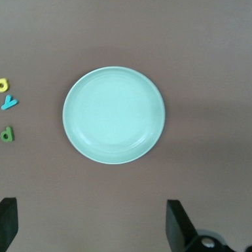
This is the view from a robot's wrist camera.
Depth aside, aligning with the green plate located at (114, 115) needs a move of 2.1 cm to the right and 1.4 cm up.
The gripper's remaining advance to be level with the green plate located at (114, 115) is 35.5 cm.
